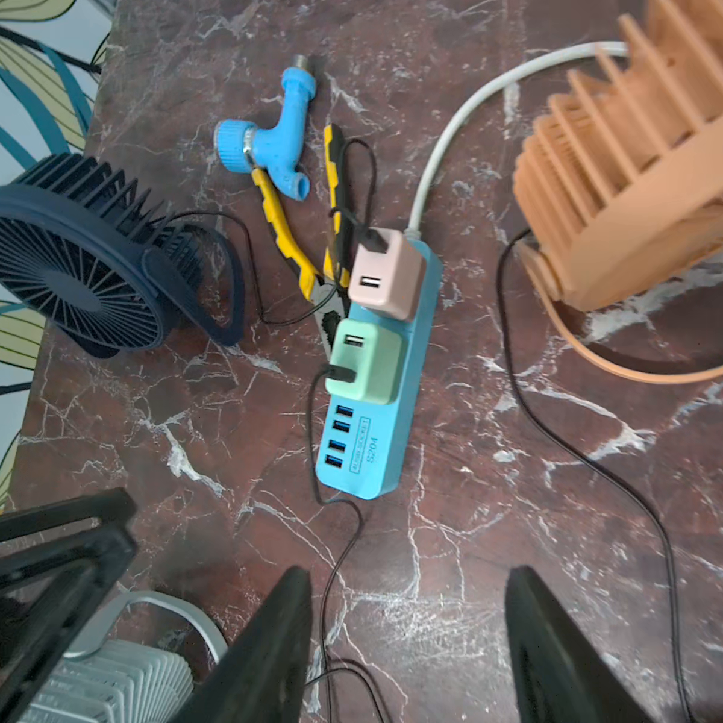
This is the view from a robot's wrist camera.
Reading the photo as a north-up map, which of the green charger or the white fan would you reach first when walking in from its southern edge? the white fan
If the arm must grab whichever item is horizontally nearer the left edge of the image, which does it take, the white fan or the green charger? the white fan
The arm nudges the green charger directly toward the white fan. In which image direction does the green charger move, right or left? left
